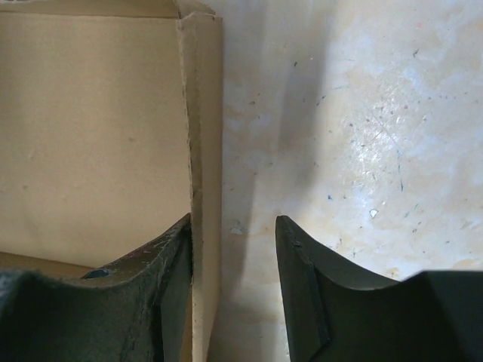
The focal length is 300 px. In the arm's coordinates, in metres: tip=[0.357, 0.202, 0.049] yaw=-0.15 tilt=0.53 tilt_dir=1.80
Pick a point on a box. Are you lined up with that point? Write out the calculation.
Box: at (111, 92)
Going straight down, the gripper lands at: (246, 195)
Error right in the image ≈ -0.080 m
Error up in the image ≈ 0.059 m
Image right, in the arm's axes = (cos(yaw), sin(yaw)) = (cos(-0.15), sin(-0.15)) = (0.989, -0.149)
Image up, in the arm's axes = (-sin(yaw), cos(yaw)) = (0.149, 0.989)
Move = error right × image right + error up × image up = -0.080 × (0.989, -0.149) + 0.059 × (0.149, 0.989) = (-0.070, 0.070) m
Target = tip + move = (0.357, 0.202) + (-0.070, 0.070) = (0.287, 0.272) m
Length of the move = √((-0.070)² + 0.070²) = 0.099 m
Lined up (within 0.02 m)? 0.099 ≥ 0.02, so no
